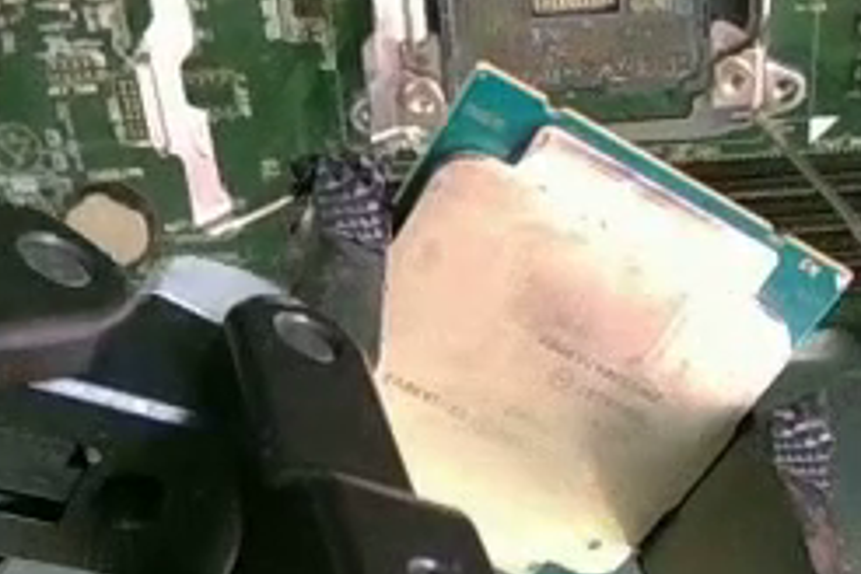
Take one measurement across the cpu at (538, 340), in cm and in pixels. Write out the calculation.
True size ≈ 4.1 cm
Edges: (387, 252), (723, 448)
Size in pixels = √((723 − 387)² + (448 − 252)²) = 389 px
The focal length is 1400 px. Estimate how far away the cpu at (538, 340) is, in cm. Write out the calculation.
Depth = focal length × true size / size in pixels = 1400 × 4.1 / 389 = 14.8 cm
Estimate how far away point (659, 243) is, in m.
0.138
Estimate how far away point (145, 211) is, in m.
0.331
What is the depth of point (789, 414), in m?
0.150
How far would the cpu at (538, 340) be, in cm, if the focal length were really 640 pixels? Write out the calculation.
Depth = focal length × true size / size in pixels = 640 × 4.1 / 389 = 6.7 cm
